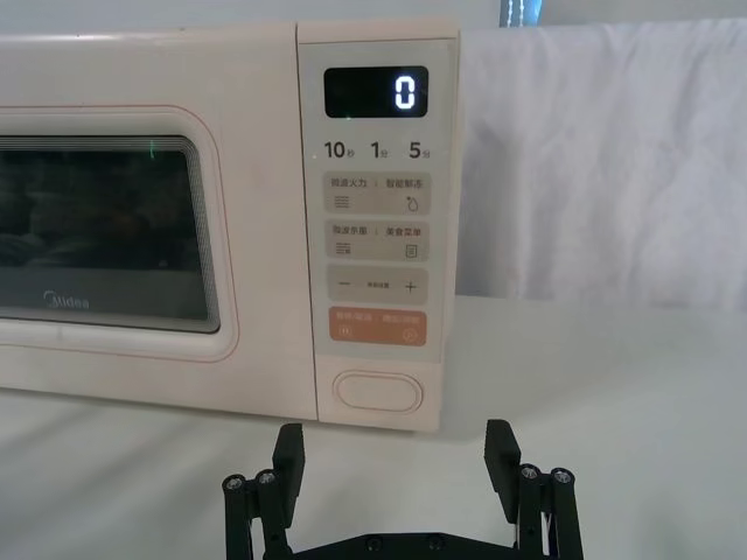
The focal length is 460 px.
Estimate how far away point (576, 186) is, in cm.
56.7
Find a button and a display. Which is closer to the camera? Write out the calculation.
Button: pixel (362, 390), depth ≈ 29.3 cm
Display: pixel (385, 92), depth ≈ 22.9 cm
Compare the depths: 22.9 < 29.3
Answer: display
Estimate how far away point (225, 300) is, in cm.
28.9
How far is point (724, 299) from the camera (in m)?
0.576
